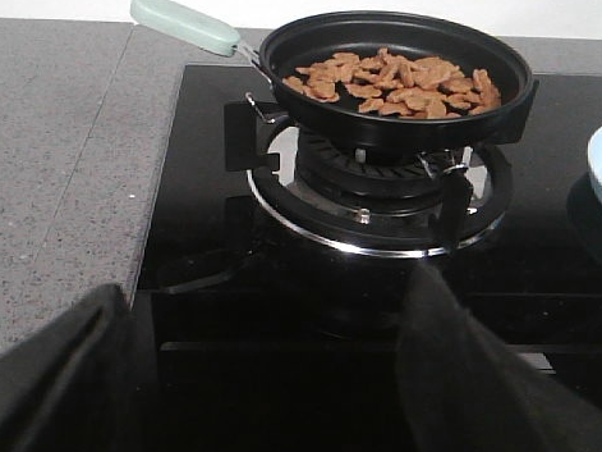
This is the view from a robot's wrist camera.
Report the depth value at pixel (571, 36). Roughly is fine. ~68 cm
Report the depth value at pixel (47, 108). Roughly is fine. ~49 cm
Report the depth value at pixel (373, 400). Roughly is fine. ~30 cm
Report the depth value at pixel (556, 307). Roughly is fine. ~35 cm
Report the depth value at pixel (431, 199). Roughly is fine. ~39 cm
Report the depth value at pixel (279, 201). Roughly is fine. ~39 cm
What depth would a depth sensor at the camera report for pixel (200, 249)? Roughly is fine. ~37 cm
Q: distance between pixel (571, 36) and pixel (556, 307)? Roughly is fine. ~44 cm
